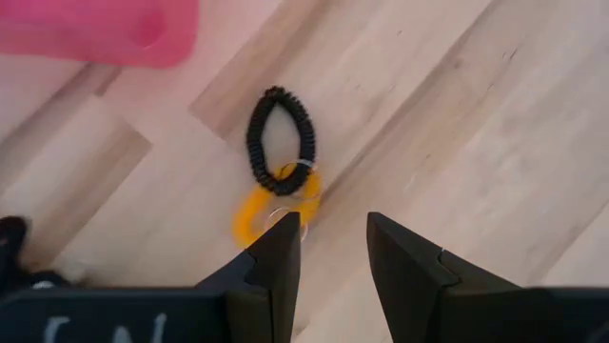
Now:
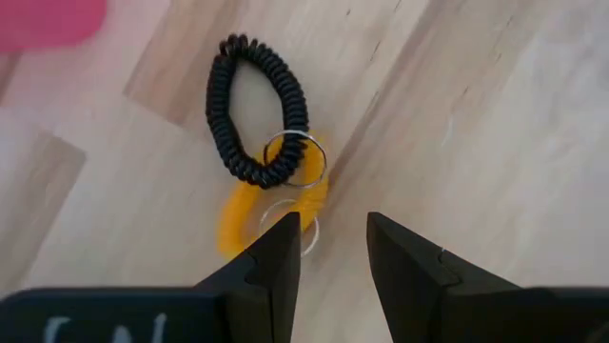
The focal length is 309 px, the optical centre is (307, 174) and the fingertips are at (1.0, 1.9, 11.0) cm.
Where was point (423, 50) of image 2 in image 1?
[404, 122]
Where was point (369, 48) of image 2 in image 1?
[367, 113]
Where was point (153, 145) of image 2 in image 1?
[201, 149]
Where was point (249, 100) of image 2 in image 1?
[277, 133]
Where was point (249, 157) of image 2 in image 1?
[270, 172]
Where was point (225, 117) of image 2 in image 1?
[258, 141]
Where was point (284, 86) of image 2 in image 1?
[303, 129]
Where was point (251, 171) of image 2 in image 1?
[270, 181]
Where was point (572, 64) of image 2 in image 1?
[503, 153]
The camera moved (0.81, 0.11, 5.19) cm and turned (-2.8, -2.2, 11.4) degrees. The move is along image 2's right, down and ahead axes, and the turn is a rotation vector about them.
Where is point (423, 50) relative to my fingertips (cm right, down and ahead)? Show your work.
Same point in image 1: (404, 122)
Lens distortion: small
Without the rotation = (404, 122) rotated by (2.8, 2.2, -11.4) degrees = (404, 86)
Shift in y = 86 - 50 = 36 px
Pixels from centre = 86 - 174 = -88 px
Depth = (focal length * move down - pixels from centre * move ahead) / shift = (309 * 0.11 - (-88) * 5.19) / 36 = (33.99 - (-456.72)) / 36 = 490.71 / 36 = 13.6 cm
Right of the camera = (x - centre x) * depth / focal length = (423 - 307) * 13.6 / 309 = 5.1 cm
Down from the camera = (y - centre y) * depth / focal length = (50 - 174) * 13.6 / 309 = -5.5 cm
From the fingertips = (right, down, depth) - fingertips = (5.1, -5.5, 13.6) - (1.0, 1.9, 11.0) = (4.1, -7.4, 2.6) cm
Between the fingers? no
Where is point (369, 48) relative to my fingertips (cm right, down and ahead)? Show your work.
Same point in image 1: (367, 113)
Lens distortion: small
Without the rotation = (367, 113) rotated by (2.8, 2.2, -11.4) degrees = (365, 85)
Shift in y = 85 - 48 = 37 px
Pixels from centre = 85 - 174 = -89 px
Depth = (focal length * move down - pixels from centre * move ahead) / shift = (309 * 0.11 - (-89) * 5.19) / 37 = (33.99 - (-461.91)) / 37 = 495.9 / 37 = 13.4 cm
Right of the camera = (x - centre x) * depth / focal length = (369 - 307) * 13.4 / 309 = 2.7 cm
Down from the camera = (y - centre y) * depth / focal length = (48 - 174) * 13.4 / 309 = -5.5 cm
From the fingertips = (right, down, depth) - fingertips = (2.7, -5.5, 13.4) - (1.0, 1.9, 11.0) = (1.7, -7.4, 2.4) cm
Between the fingers? no
